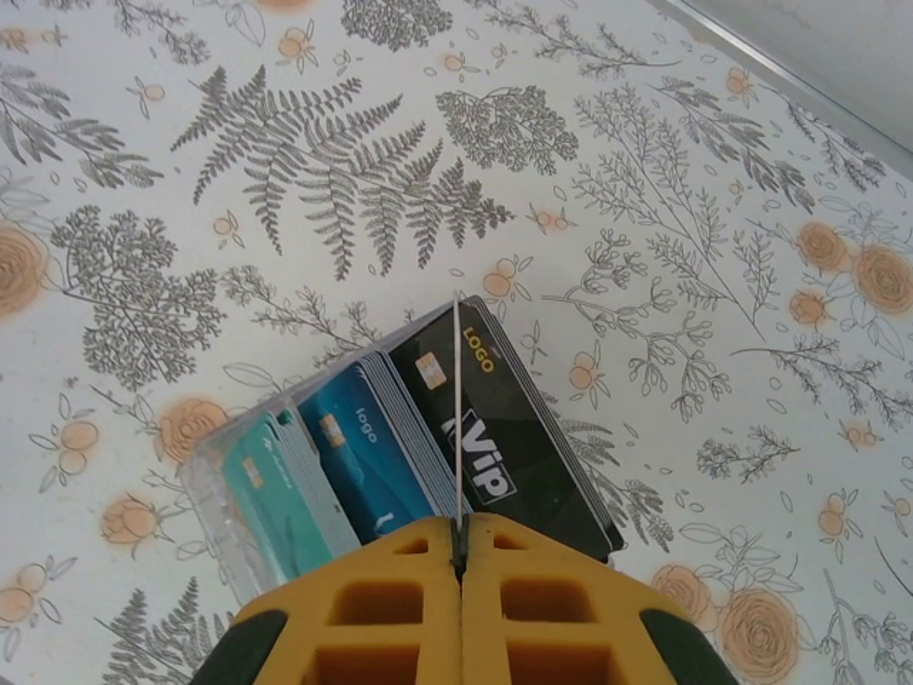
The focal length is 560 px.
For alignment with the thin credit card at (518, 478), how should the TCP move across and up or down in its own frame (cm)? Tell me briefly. You'd move 1.8 cm right and 4.4 cm down.
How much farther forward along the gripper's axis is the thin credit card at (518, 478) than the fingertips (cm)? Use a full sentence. Along the gripper's pointing direction, the thin credit card at (518, 478) lies ahead of the fingertips by 6.9 cm.
